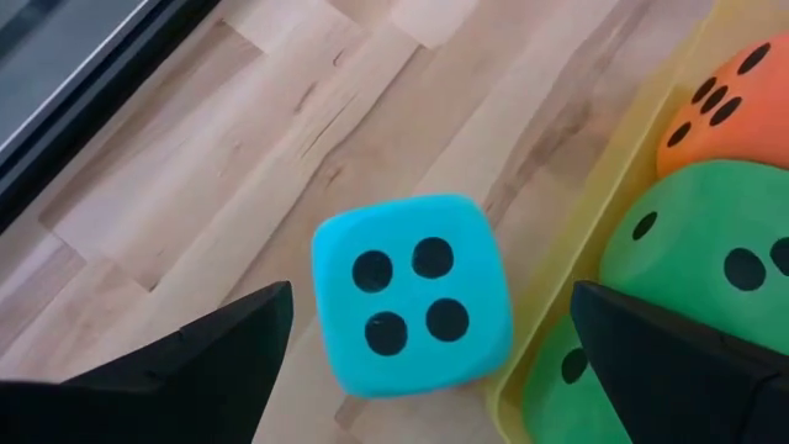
For the TCP to aim directly at the orange-red die at pixel (730, 125), the required in-plane correction is 153 mm right and 36 mm up.
Only counting the approach direction, the green die at pixel (697, 250) is forward of the fingertip plane by 57 mm.
Ignoring sideways offset, the orange-red die at pixel (730, 125) is ahead of the fingertips along the tool axis by 103 mm.
Aligning the TCP with the green die at pixel (697, 250) requires a shift to the right.
The fingertips will meet the teal die at pixel (414, 312) after a gripper-frame move of 4 mm left, 33 mm down and 44 mm forward.
